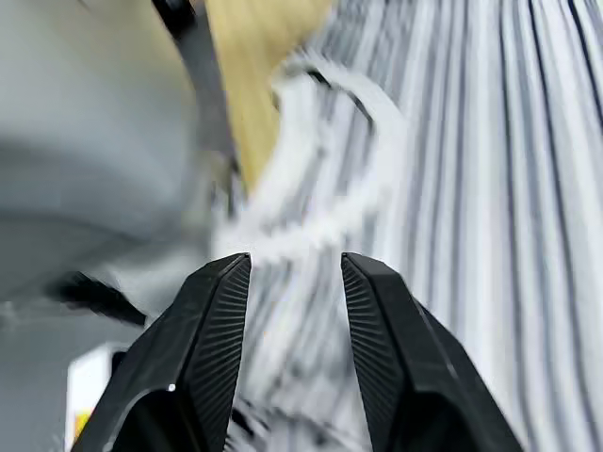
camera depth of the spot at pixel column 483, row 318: 11.9 centimetres
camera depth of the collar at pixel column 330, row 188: 17.8 centimetres
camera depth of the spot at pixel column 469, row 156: 15.5 centimetres
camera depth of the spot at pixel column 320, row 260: 15.7 centimetres
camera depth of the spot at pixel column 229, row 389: 7.3 centimetres
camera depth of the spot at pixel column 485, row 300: 12.2 centimetres
